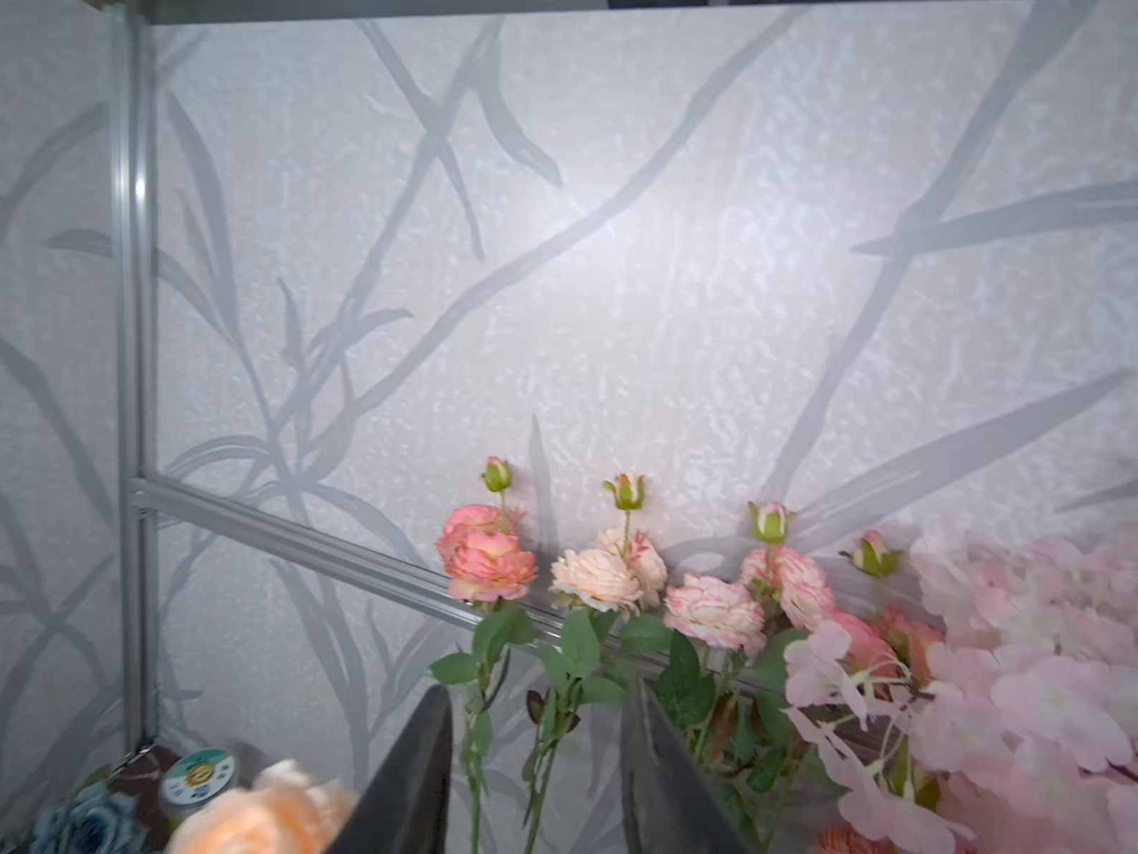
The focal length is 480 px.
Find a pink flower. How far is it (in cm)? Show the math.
Position in the image: (713, 609)
Edge pixels: (666, 598), (762, 626)
Span in the image = √((762 - 666)² + (626 - 598)²) = 100 px
True span ≈ 7.3 cm
Depth = focal length × true span / span in the image = 480 × 7.3 / 100 = 35.0 cm
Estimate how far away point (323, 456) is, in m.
0.605
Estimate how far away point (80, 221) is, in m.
0.584
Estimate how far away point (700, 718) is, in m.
0.380
